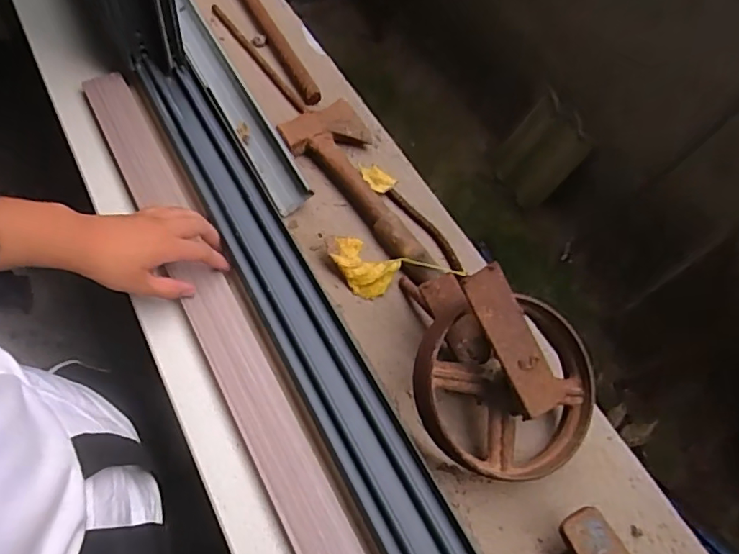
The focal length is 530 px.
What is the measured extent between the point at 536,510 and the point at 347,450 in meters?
0.193

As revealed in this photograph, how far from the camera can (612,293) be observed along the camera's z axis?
2.411 meters

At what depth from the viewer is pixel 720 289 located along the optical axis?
6.765ft

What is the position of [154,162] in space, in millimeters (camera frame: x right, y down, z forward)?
(-269, -143, 642)

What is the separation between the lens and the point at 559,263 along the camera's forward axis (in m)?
2.559

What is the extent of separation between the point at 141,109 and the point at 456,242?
0.452 metres

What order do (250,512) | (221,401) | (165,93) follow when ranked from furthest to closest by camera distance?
(165,93)
(221,401)
(250,512)

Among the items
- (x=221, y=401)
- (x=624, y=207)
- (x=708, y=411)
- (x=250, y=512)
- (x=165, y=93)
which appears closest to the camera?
(x=250, y=512)

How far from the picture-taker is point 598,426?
0.583 m

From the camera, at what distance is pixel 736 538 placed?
2022 millimetres

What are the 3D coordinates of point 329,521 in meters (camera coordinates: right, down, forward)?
(-0.036, 0.216, 0.468)

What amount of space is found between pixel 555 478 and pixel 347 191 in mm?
398

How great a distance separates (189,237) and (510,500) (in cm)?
41.2

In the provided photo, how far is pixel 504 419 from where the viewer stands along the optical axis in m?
0.523

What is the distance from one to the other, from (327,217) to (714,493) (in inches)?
82.23

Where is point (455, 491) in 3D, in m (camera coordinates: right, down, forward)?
(0.083, 0.209, 0.527)

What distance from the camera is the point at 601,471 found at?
56.4 cm

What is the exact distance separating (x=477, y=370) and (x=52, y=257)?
410 millimetres

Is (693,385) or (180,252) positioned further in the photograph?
(693,385)

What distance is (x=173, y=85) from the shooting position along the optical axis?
71.5cm

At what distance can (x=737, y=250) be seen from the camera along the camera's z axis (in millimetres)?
2022

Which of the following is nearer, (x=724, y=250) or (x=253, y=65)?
(x=253, y=65)

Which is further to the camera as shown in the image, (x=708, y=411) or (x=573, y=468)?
(x=708, y=411)
